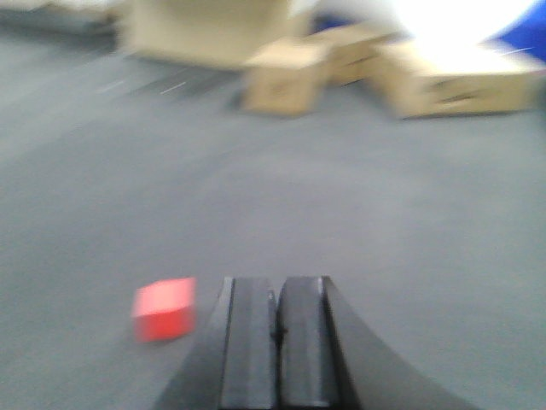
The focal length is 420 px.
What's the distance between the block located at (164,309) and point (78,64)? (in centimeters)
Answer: 91 cm.
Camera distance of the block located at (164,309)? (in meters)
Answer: 0.37 m.
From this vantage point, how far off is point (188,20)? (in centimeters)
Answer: 100 cm.
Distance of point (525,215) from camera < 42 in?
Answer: Yep.
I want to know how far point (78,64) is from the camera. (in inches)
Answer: 42 in.
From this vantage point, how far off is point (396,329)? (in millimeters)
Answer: 399 mm.
